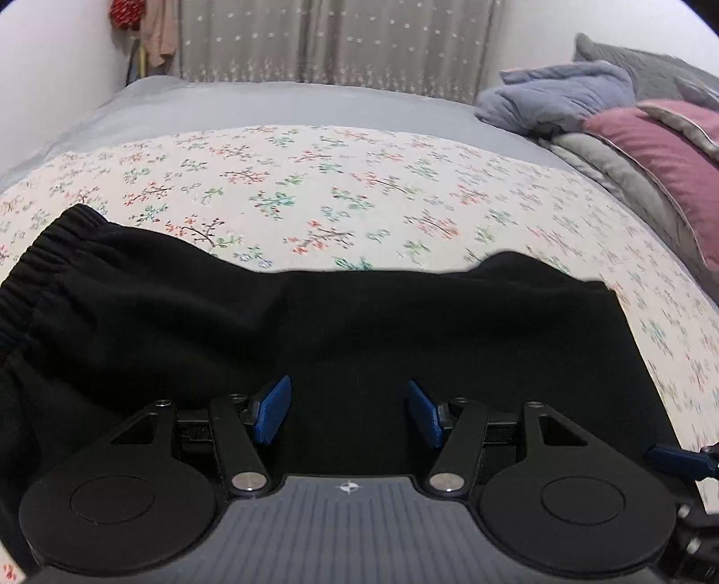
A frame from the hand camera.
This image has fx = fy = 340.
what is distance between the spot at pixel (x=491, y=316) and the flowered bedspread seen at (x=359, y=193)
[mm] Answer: 215 millimeters
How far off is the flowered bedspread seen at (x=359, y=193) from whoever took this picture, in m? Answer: 0.326 meters
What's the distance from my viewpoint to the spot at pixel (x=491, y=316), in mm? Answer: 160 millimeters
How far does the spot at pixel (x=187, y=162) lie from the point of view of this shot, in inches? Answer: 14.1 inches
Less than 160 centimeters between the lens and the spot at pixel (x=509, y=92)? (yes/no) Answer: yes
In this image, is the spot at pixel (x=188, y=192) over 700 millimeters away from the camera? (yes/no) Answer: no
